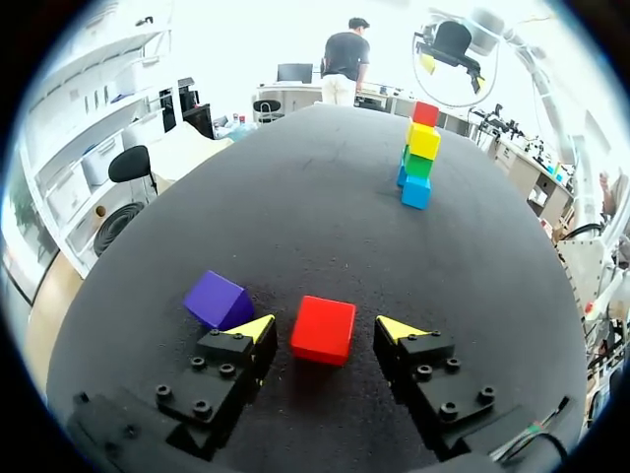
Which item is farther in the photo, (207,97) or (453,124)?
(453,124)

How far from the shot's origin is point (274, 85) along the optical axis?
223.3 cm

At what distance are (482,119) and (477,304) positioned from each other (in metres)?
2.896

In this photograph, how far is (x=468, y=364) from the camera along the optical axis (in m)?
0.107

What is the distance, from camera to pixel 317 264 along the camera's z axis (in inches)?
6.61

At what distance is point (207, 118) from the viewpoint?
1.357 meters

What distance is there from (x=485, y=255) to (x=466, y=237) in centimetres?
3.3

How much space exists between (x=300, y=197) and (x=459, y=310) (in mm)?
199

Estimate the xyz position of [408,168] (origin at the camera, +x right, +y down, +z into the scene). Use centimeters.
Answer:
(10.0, -8.8, 22.5)

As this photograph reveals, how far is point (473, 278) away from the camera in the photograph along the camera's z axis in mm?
164

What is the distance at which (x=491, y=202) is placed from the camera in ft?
0.913

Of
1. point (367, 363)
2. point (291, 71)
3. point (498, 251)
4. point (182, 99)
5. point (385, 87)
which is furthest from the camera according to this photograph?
point (291, 71)

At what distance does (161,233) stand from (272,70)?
139.44 inches

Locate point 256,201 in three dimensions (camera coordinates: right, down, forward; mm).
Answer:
(-77, -45, 223)

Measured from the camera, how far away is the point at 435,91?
1.960m

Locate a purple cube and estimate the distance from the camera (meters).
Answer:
(219, 298), 0.107 meters

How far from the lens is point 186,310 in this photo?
0.125 meters

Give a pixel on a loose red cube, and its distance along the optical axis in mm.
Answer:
[323, 329], 101 mm

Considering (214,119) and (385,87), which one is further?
(385,87)
